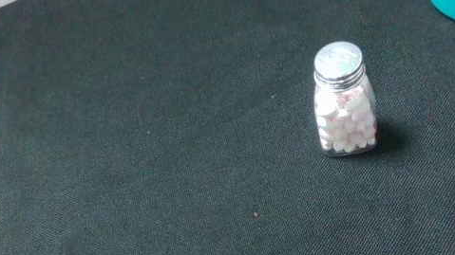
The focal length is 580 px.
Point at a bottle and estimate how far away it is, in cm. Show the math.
Pixel: (345, 100)
Edges: (315, 100), (375, 97)
Apparent span = √((375 - 315)² + (100 - 97)²) = 60 px
True span ≈ 4.2 cm
Depth = focal length × true span / apparent span = 580 × 4.2 / 60 = 40.6 cm
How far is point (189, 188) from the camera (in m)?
0.461
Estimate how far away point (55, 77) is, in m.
0.571
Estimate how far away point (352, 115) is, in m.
0.404
